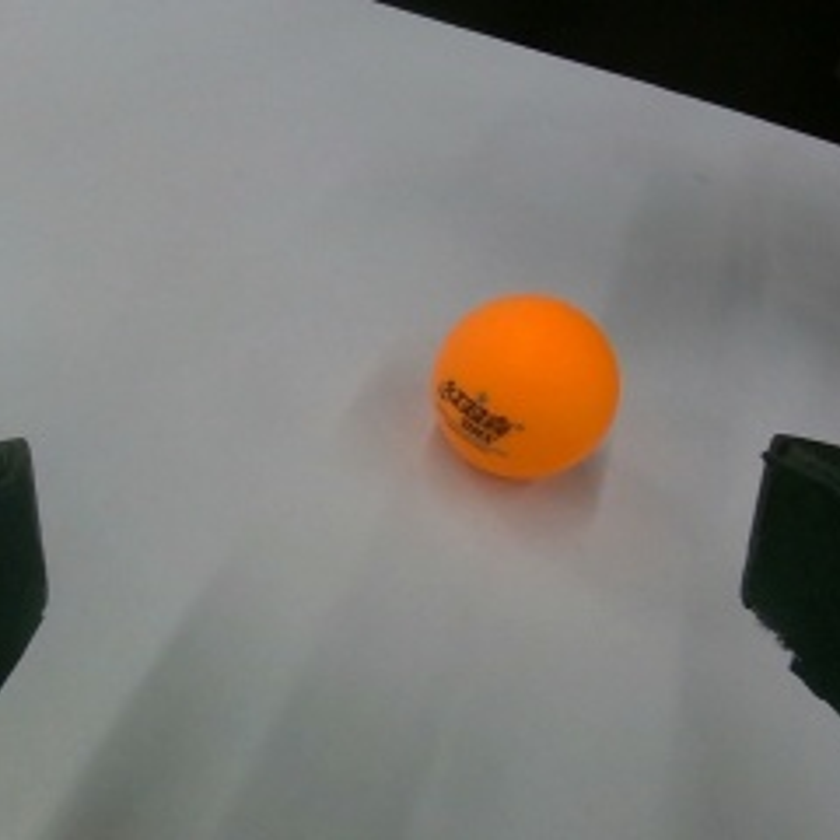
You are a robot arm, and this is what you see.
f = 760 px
How wide is the orange ball seen at (530, 365) where the fingers would close on it? Give it in metres.
Answer:
About 0.038 meters.
depth of the orange ball seen at (530, 365)
Give it in metres.
Answer:
About 0.150 meters.
